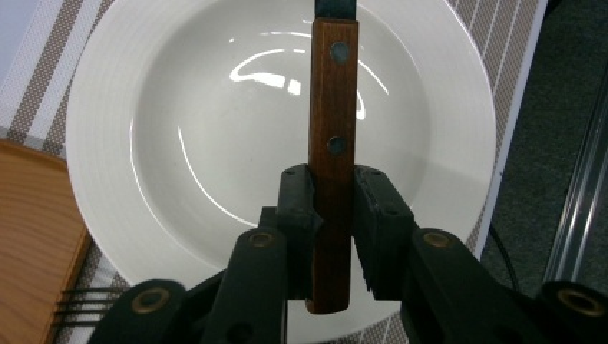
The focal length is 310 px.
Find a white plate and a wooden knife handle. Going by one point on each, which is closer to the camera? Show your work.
White plate: at (188, 108), depth ~ 17.5 cm
Wooden knife handle: at (334, 32), depth ~ 8.8 cm
Comparison: 8.8 < 17.5
Answer: wooden knife handle
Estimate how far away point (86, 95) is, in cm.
15.3
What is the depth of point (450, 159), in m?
0.156
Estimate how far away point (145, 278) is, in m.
0.145
